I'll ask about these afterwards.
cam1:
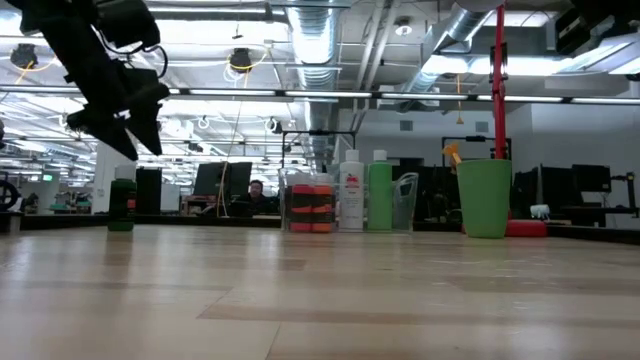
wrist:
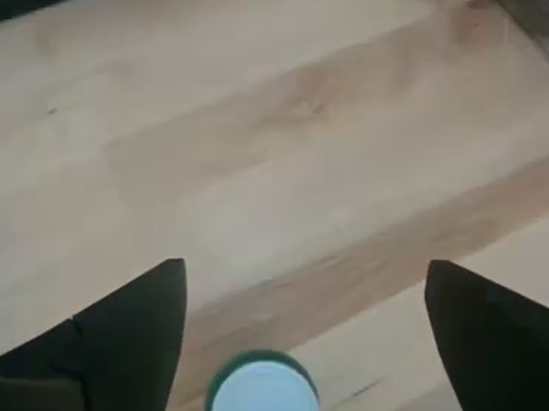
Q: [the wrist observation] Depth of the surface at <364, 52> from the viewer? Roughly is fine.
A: ~0.27 metres.
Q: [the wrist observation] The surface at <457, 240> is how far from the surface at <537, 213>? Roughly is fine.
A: ~0.05 metres.
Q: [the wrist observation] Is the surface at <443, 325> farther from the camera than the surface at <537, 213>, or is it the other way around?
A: The surface at <537, 213>.
